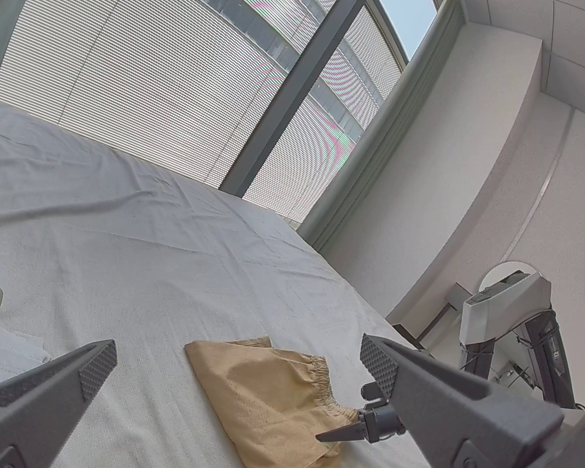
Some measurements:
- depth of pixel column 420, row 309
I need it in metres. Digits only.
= 2.384
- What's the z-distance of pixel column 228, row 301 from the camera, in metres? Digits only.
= 0.573
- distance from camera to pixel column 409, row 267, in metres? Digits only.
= 2.010
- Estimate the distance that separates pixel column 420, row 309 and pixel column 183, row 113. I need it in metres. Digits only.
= 2.518
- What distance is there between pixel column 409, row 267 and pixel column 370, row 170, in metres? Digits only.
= 0.818
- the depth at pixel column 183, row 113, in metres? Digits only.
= 1.135
